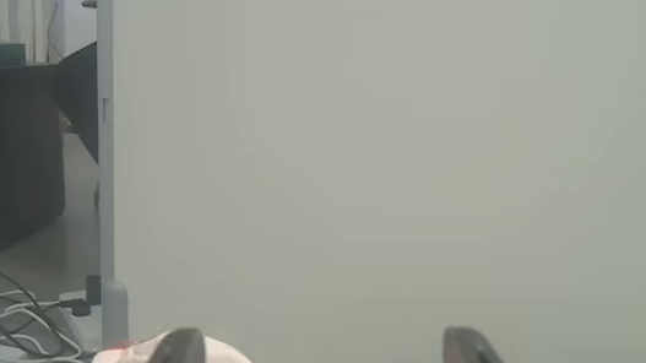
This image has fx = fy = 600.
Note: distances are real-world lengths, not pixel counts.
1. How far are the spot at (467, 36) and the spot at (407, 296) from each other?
11.5in
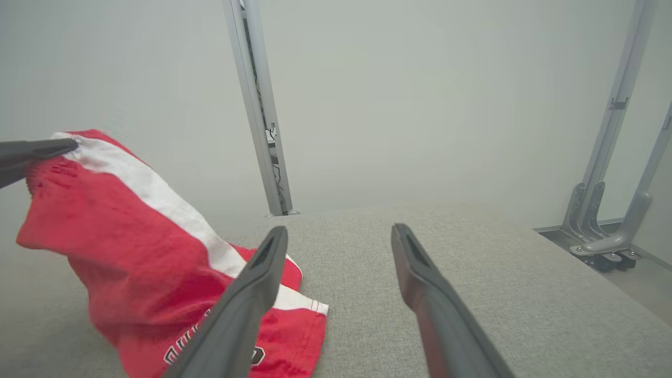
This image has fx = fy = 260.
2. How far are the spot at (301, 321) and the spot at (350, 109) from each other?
22.8in
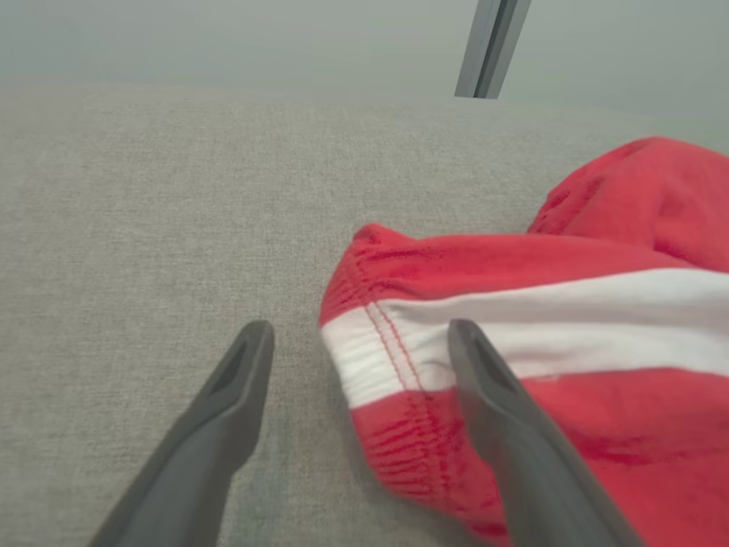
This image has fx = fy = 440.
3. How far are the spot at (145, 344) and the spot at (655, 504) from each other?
6.0in
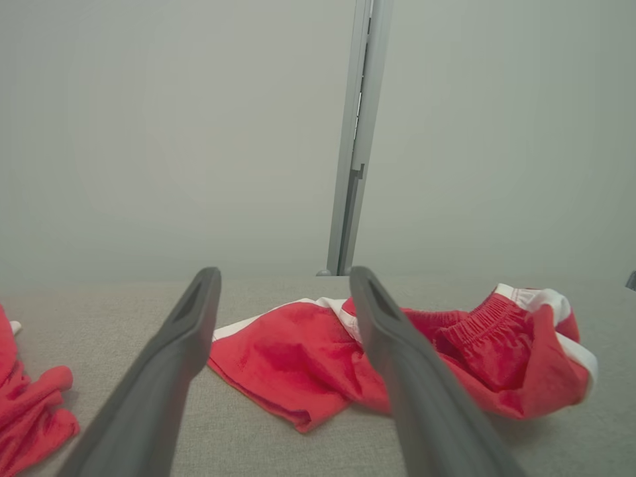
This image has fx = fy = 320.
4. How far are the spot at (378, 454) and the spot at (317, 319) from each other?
5.9in
